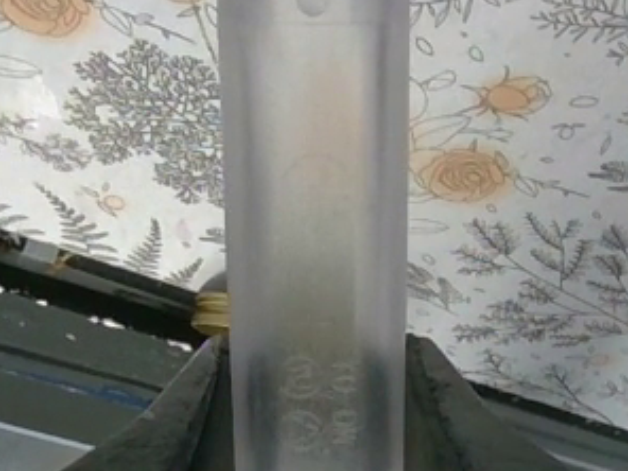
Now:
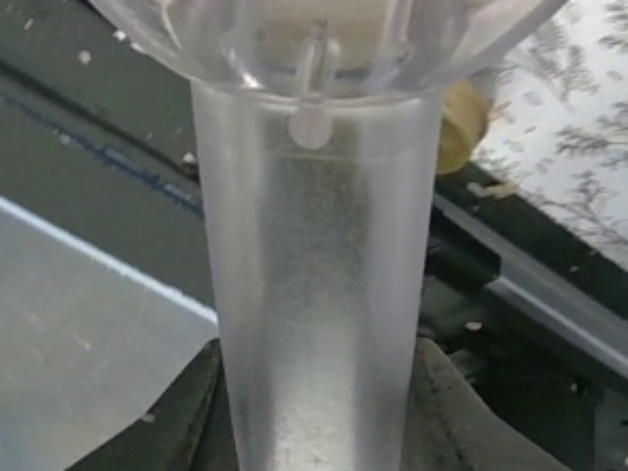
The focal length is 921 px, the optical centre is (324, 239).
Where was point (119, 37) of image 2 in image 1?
[94, 321]
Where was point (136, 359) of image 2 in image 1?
out of view
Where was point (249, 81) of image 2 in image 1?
moved
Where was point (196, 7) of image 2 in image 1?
moved
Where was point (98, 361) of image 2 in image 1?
out of view
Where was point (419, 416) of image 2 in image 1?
on the gripper
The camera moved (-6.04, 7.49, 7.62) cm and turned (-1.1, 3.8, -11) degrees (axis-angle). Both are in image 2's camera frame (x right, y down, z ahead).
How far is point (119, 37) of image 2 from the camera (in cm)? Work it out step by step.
Same point in image 1: (94, 321)
Lens distortion: small
With the camera's turn undone = (94, 321) rotated by (1.1, -3.8, 11) degrees = (19, 253)
Parallax in y = 253 - 37 = 216 px
Pixels from centre = 253 - 239 = 14 px
Depth = (focal length * move down - pixels from centre * move ahead) / parallax = (921 * 7.49 - 14 * 7.62) / 216 = (6898.29 - 106.68) / 216 = 6791.61 / 216 = 31.4 cm
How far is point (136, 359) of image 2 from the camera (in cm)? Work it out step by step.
Same point in image 1: out of view, so can't triangulate
Depth: about 49.1 cm
